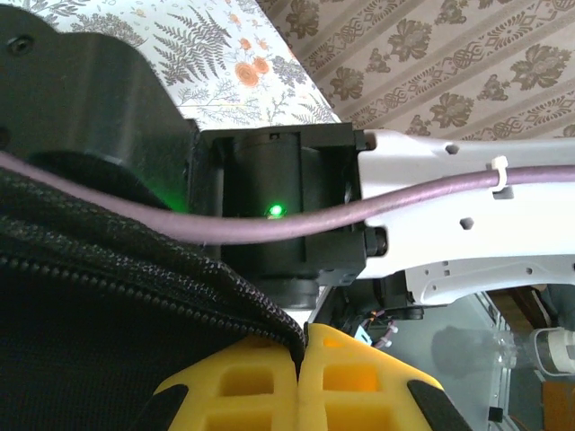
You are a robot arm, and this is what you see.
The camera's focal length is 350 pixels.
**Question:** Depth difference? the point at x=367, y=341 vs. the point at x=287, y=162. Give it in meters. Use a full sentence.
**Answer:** The distance from the camera to the point at x=367, y=341 exceeds that to the point at x=287, y=162 by 0.398 meters.

